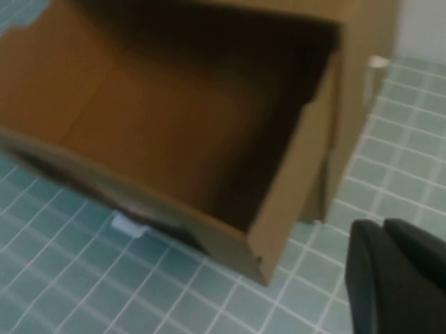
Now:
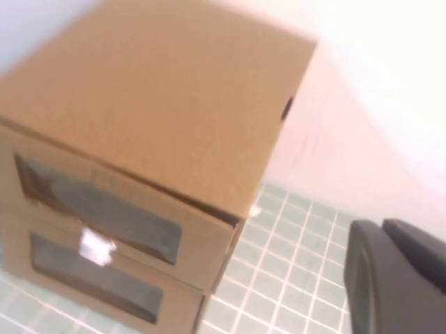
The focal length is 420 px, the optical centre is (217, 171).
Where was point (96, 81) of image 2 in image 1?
out of view
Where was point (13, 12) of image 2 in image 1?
out of view
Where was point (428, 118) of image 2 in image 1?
out of view
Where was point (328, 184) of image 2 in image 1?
out of view
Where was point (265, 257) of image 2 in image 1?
[409, 137]
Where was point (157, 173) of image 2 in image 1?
out of view
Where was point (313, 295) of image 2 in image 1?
out of view
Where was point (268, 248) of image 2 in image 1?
[414, 127]
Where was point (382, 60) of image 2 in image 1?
out of view
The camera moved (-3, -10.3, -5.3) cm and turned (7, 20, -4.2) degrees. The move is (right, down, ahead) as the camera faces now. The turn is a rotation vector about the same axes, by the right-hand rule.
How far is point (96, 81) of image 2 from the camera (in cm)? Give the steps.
Same point in image 1: out of view, so can't triangulate
Estimated depth ≈ 45.8 cm
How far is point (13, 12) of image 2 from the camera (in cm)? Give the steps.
Same point in image 1: out of view, so can't triangulate
Estimated depth ≈ 73.5 cm
